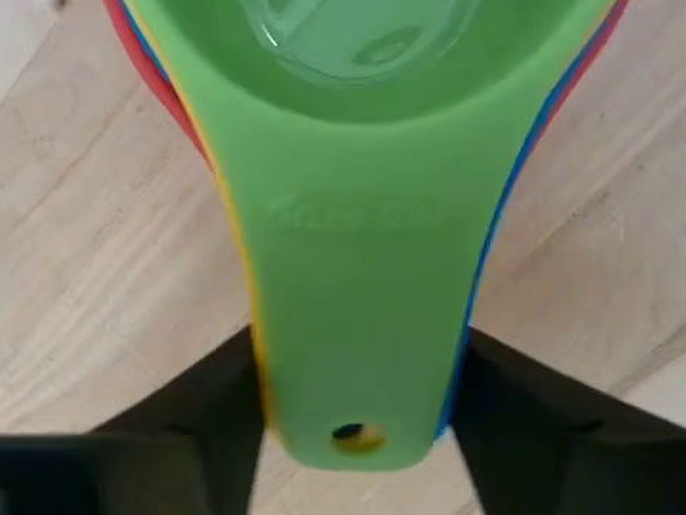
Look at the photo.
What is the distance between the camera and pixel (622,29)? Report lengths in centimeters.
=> Its depth is about 12.6 cm.
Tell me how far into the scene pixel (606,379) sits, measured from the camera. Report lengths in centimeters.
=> It's 14.6 cm away.
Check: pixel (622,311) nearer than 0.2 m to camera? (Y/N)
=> Y
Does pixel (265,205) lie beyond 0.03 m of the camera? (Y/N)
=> Y
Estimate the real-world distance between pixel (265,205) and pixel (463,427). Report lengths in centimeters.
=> Straight line: 5.8 cm.
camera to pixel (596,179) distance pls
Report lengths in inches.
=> 5.3 in, roughly.
